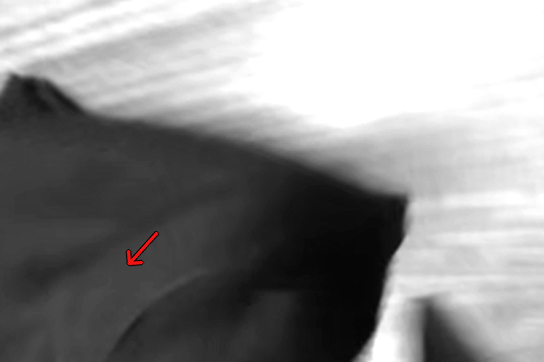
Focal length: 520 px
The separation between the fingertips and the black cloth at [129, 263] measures 7.5 inches.
